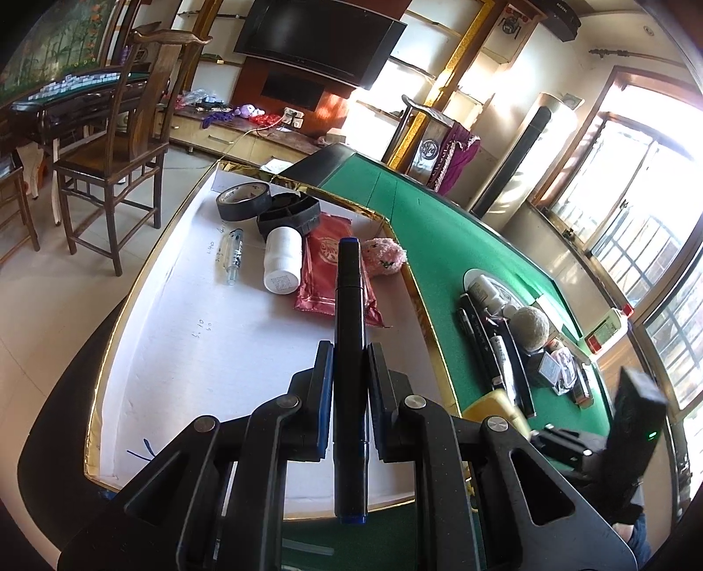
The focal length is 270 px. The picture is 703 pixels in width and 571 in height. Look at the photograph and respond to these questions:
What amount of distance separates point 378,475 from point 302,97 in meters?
2.42

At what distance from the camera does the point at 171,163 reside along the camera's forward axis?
5.248 feet

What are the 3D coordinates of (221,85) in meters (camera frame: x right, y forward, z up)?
(-1.163, 1.764, 1.849)

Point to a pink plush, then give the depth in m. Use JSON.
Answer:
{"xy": [383, 262], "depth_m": 0.287}

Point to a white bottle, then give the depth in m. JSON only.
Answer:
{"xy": [282, 259], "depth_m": 0.216}

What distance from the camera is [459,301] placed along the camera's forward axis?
0.38 metres

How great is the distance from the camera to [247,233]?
0.826 ft

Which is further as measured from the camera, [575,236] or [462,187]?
[462,187]

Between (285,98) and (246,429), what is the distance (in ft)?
8.09

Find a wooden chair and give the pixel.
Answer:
(119, 149)

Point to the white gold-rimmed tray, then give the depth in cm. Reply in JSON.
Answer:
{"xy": [198, 334], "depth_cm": 16.9}

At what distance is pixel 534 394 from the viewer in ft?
0.99

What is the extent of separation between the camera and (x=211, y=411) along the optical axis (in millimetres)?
140

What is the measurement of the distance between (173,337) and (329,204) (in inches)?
9.25

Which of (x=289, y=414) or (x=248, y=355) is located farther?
(x=248, y=355)

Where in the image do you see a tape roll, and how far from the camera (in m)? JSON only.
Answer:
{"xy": [243, 200], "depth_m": 0.250}

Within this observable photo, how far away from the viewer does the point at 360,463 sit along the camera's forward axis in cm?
8.8

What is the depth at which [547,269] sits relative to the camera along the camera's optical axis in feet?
5.01

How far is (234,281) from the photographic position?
0.700 feet

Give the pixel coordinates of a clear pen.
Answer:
(232, 257)

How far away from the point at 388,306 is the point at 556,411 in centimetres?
32.9

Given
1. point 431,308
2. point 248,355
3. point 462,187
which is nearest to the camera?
point 248,355

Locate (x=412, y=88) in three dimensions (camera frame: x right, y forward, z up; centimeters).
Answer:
(51.4, 169.5, 158.7)
